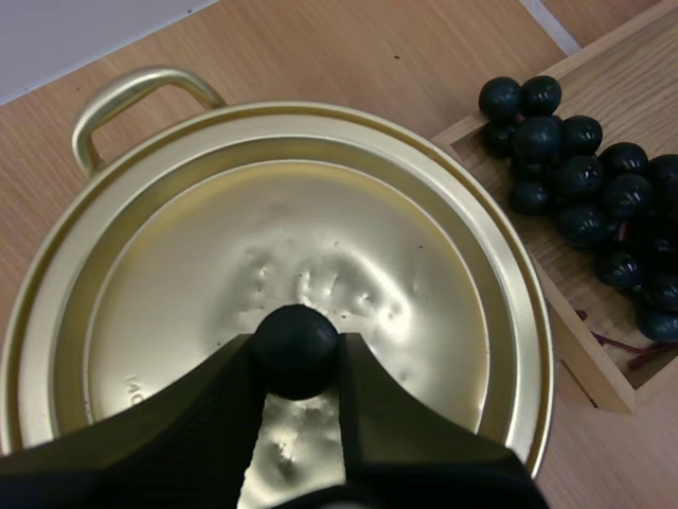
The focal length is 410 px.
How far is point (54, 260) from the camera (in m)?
0.131
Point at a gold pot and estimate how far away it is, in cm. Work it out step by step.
Location: (250, 209)
Endpoints: (35, 258), (537, 279)
Apparent size = √((537 - 35)² + (279 - 258)²) = 502 px
Physical size ≈ 16.7 cm
Depth = focal length × physical size / apparent size = 410 × 16.7 / 502 = 13.6 cm
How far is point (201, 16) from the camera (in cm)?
24.4
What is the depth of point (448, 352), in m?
0.139
